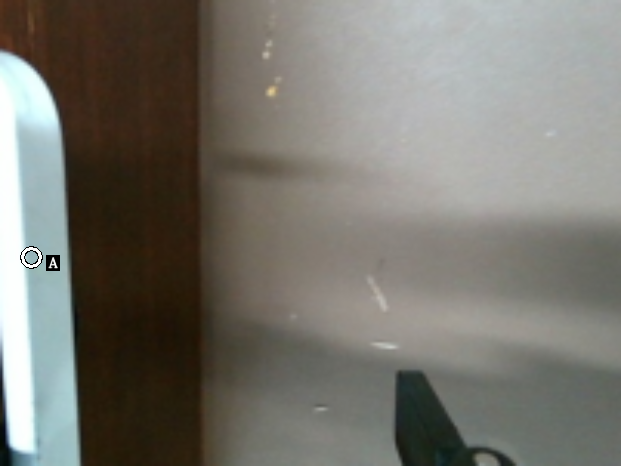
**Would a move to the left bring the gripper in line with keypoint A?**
Yes.

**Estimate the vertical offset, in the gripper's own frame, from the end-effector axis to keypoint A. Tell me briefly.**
Looks like 2.0 inches up.

